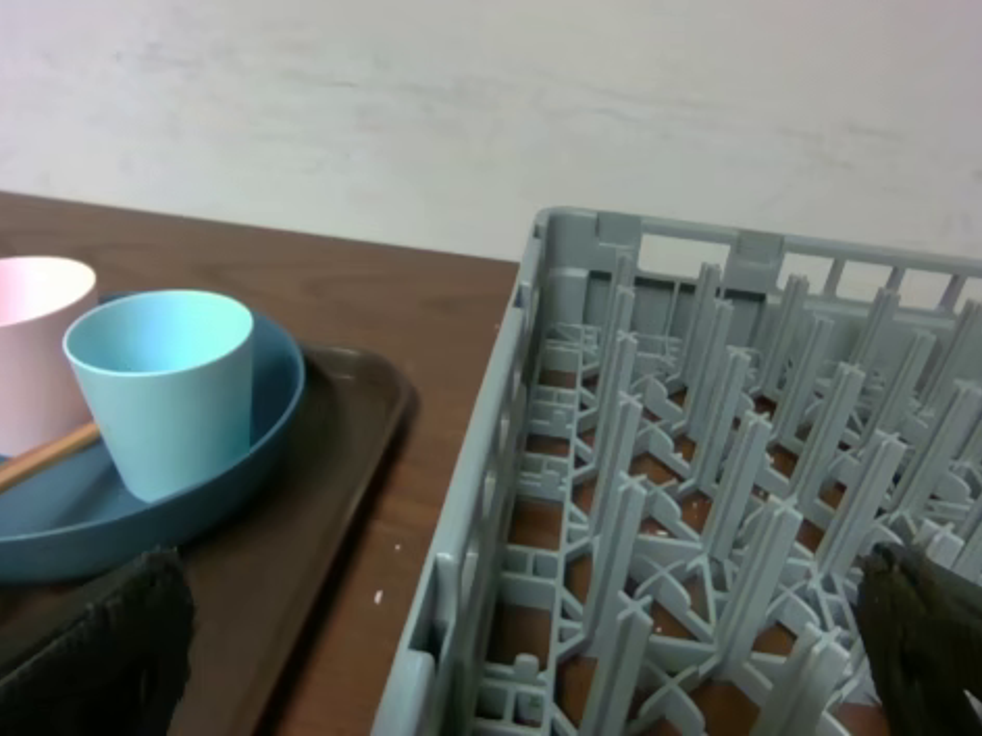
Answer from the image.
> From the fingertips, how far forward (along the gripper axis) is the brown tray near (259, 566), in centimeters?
Roughly 16.2 cm.
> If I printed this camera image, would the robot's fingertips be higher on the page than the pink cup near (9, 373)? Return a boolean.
False.
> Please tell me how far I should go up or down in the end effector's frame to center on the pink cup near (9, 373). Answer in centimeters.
Down 5.9 cm.
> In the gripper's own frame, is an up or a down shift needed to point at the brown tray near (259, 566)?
Down.
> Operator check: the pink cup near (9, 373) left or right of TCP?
Left.
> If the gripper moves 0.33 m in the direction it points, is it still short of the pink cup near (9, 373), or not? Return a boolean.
False
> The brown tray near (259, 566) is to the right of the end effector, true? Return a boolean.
False
